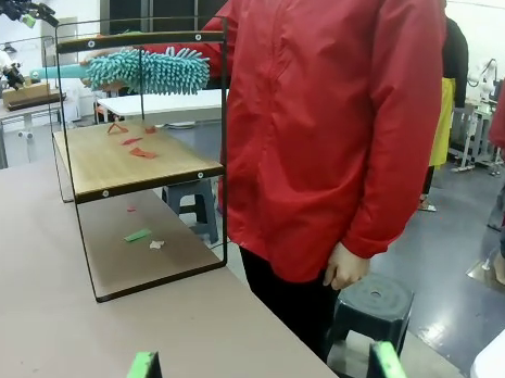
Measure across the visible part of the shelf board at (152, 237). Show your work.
Physical size ≈ 19.2 cm
Opposite edges: (87, 254), (189, 228)
Size in pixels = sqrt((189 - 87)^2 + (254 - 228)^2) = 105 px
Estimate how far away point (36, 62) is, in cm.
501.7
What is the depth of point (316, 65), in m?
0.540
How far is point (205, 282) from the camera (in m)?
0.573
